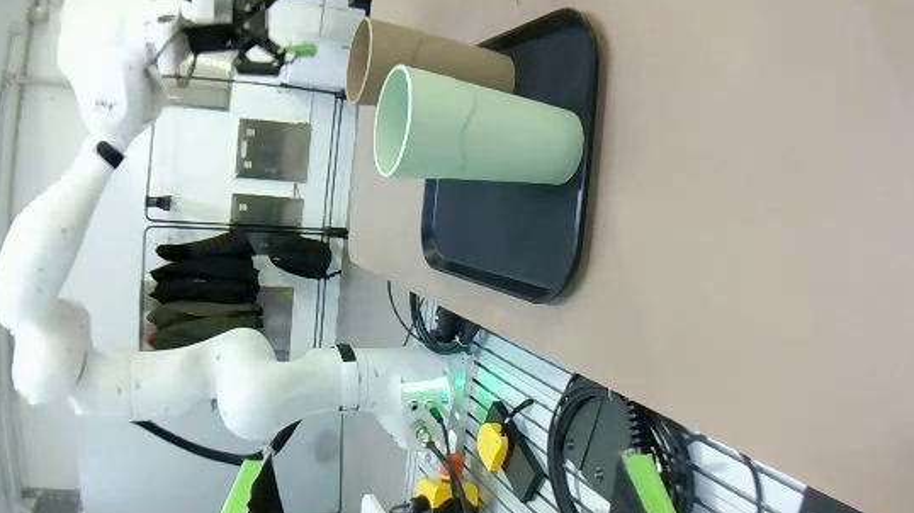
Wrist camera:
6 inches of clearance, enough for the mint cup @ (445, 128)? (Y/N) Answer: Y.
Which lies at the greater depth: the tray or the mint cup @ (445, 128)? Answer: The tray.
What is the longest dimension of the mint cup @ (445, 128) in inches? Answer: 6.8 inches.
